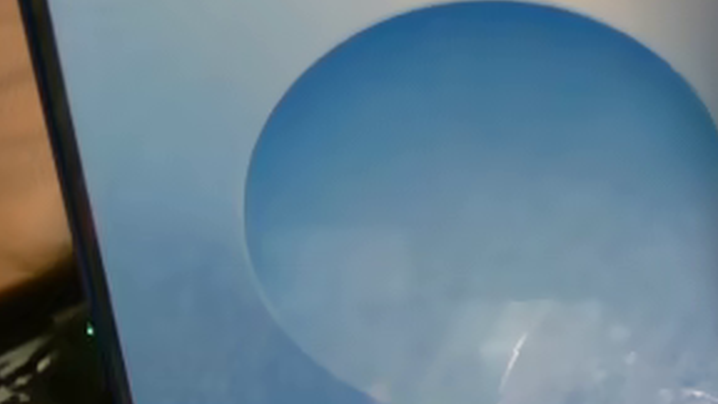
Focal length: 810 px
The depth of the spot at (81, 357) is 49.4 centimetres.
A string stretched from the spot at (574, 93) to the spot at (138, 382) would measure 5.1 centimetres.
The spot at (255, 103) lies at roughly 7.1 centimetres from the camera.
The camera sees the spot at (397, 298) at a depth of 7.8 centimetres.
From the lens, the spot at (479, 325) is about 7.9 centimetres away.
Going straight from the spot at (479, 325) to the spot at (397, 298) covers 0.8 centimetres.
